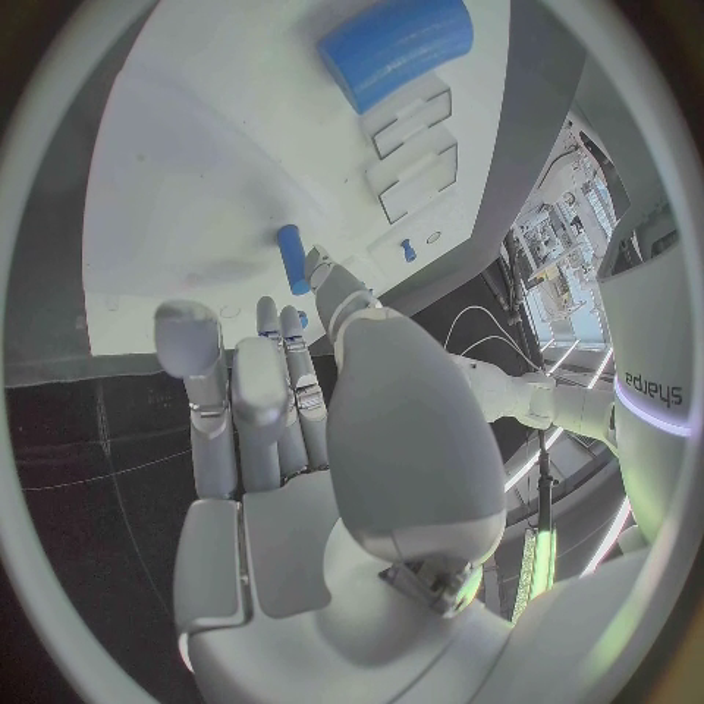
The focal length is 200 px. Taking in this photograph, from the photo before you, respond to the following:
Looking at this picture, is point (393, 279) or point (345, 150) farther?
point (393, 279)

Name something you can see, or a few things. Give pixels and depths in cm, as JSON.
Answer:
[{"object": "small blue peg", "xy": [294, 260], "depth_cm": 11.9}]

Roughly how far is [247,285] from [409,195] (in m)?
0.154

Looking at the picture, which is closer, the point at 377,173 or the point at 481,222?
the point at 377,173

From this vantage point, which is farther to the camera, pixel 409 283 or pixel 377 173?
pixel 409 283

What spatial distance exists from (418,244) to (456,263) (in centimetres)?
22.6

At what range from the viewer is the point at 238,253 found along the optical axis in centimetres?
12.8

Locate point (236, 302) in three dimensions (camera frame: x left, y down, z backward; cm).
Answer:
(11.1, -4.0, -18.2)

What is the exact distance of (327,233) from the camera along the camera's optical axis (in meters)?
0.162

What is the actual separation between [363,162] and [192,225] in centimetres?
11.5

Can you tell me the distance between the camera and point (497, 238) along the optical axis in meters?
0.360

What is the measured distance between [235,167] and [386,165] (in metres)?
0.093

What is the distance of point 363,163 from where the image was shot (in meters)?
0.113

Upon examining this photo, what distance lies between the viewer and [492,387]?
35.2 cm

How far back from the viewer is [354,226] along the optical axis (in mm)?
169

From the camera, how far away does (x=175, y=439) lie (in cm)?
49.9

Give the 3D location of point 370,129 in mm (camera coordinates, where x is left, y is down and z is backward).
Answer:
(-15, -107, -90)

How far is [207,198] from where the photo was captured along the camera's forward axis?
0.269 ft
